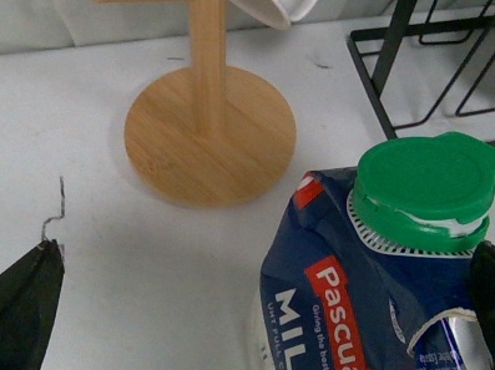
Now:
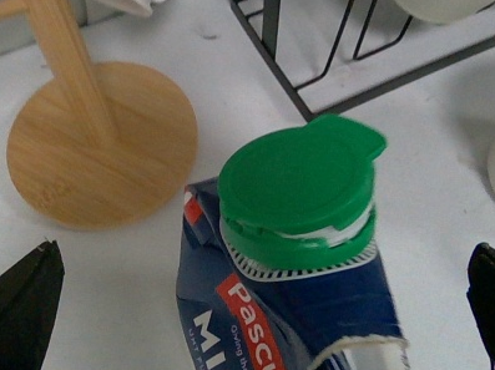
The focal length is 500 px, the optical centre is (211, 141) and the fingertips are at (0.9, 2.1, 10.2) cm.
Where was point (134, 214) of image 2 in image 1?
[223, 201]
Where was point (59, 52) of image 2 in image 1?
[205, 41]
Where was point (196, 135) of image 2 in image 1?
[293, 146]
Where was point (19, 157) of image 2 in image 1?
[135, 128]
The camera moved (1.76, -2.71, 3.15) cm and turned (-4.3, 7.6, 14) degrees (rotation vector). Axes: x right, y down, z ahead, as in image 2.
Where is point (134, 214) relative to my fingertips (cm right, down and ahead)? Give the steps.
In image 1: (223, 201)
Lens distortion: small
With the camera's turn undone = (223, 201) rotated by (4.3, -7.6, -14) degrees = (167, 167)
Disparity in y = 167 − 214 = -47 px
Pixels from centre = 167 − 141 = 26 px
Depth = (focal length × move down − pixels from centre × move ahead) ÷ disparity = (500 × (-2.71) − 26 × 3.15) ÷ (-47) = (-1355 − 81.9) ÷ (-47) = -1436.9 ÷ (-47) = 30.6 cm
Right of the camera = (x − centre x) × depth ÷ focal length = (134 − 211) × 30.6 ÷ 500 = -4.7 cm
Down from the camera = (y − centre y) × depth ÷ focal length = (214 − 141) × 30.6 ÷ 500 = 4.5 cm
Offset = (right, down, depth) − fingertips = (-4.7, 4.5, 30.6) − (0.9, 2.1, 10.2) = (-5.6, 2.4, 20.4) cm
Between the fingers? no
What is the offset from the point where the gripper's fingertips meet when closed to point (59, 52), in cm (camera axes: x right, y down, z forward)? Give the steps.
In image 1: (205, 41)
Lens distortion: small
With the camera's turn undone = (205, 41) rotated by (4.3, -7.6, -14) degrees = (108, 13)
Disparity in x = 108 − 59 = 49 px
Pixels from centre = 108 − 211 = -103 px
Depth = (focal length × move right − pixels from centre × move ahead) ÷ disparity = (500 × 1.76 − (-103) × 3.15) ÷ 49 = (880 − (-324.45)) ÷ 49 = 1204.45 ÷ 49 = 24.6 cm
Right of the camera = (x − centre x) × depth ÷ focal length = (59 − 211) × 24.6 ÷ 500 = -7.5 cm
Down from the camera = (y − centre y) × depth ÷ focal length = (52 − 141) × 24.6 ÷ 500 = -4.4 cm
Offset = (right, down, depth) − fingertips = (-7.5, -4.4, 24.6) − (0.9, 2.1, 10.2) = (-8.4, -6.5, 14.4) cm
Between the fingers? no
